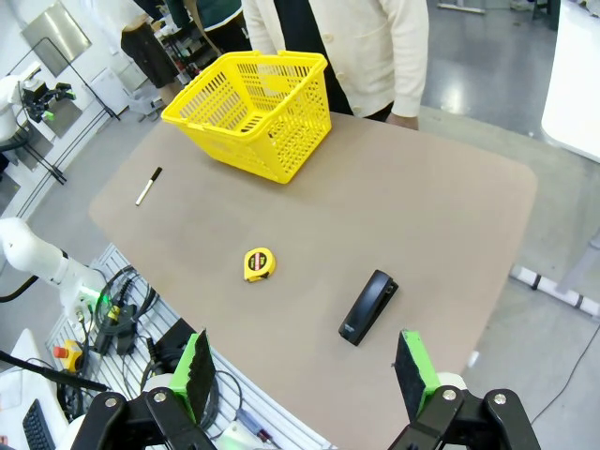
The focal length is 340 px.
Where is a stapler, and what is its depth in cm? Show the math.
Pixel: (367, 306)
Edge pixels: (346, 340), (388, 276)
Size in pixels = sqrt((388 - 346)**2 + (340 - 276)**2) = 77 px
Physical size ~ 11.4 cm
Depth = focal length * physical size / size in pixels = 340 * 11.4 / 77 = 50.3 cm
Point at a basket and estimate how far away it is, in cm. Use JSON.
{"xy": [282, 141], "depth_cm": 63.9}
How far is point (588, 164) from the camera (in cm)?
137.3
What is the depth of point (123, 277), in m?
0.984
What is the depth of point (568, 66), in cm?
64.9
